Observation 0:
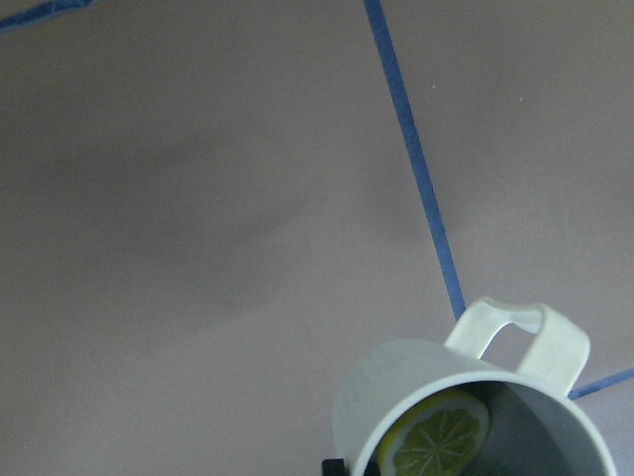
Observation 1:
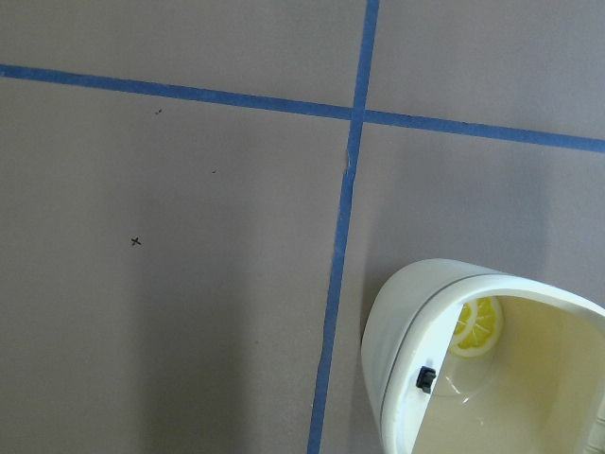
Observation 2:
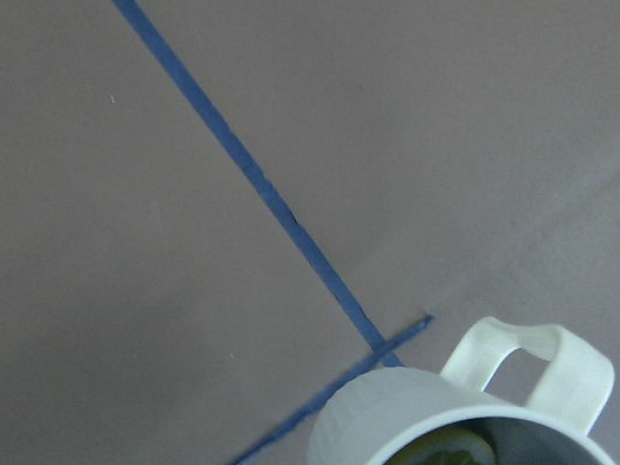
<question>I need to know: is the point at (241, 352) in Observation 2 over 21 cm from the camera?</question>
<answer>yes</answer>
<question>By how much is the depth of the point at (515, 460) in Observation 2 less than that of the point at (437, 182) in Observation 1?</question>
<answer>14.1 cm</answer>
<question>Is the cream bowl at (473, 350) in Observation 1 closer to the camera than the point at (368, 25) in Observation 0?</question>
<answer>no</answer>
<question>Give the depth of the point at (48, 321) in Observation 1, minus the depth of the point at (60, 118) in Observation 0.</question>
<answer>7.2 cm</answer>
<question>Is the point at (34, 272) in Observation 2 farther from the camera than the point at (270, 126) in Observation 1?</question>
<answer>no</answer>
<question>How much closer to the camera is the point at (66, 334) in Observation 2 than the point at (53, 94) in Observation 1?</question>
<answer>5.2 cm</answer>
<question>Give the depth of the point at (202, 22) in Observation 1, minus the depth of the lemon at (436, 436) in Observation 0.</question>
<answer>15.2 cm</answer>
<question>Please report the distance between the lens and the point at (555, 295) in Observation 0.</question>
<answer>35.7 cm</answer>
